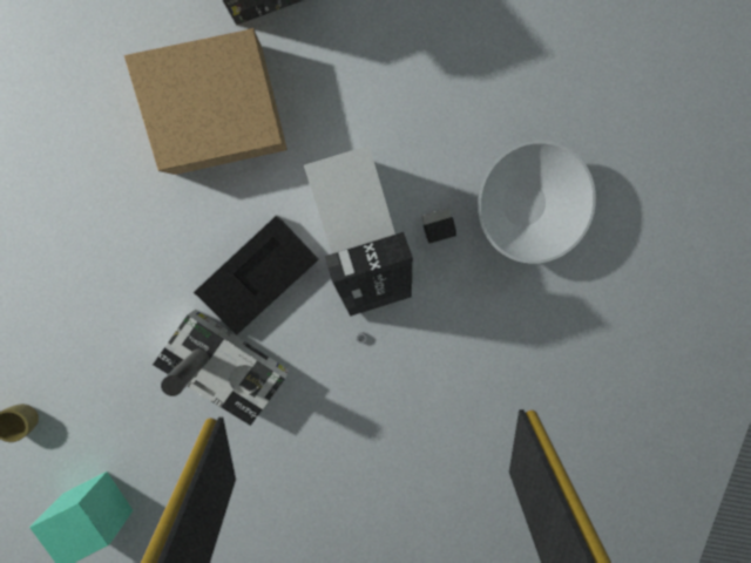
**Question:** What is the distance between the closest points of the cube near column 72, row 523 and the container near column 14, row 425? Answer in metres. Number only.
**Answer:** 0.07

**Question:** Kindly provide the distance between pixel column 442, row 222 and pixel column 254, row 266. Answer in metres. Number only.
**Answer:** 0.18

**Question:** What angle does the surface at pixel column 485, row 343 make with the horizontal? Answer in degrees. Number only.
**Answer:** 0

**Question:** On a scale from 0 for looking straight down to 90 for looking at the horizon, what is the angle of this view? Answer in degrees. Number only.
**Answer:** 10

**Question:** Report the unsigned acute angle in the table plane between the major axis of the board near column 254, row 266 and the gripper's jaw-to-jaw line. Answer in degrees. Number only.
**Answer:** 41

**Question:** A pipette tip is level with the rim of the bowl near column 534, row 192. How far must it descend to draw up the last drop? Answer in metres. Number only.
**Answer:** 0.03

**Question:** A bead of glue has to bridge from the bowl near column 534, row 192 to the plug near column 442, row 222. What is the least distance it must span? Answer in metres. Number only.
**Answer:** 0.03

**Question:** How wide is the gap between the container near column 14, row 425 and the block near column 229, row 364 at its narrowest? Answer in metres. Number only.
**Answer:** 0.12

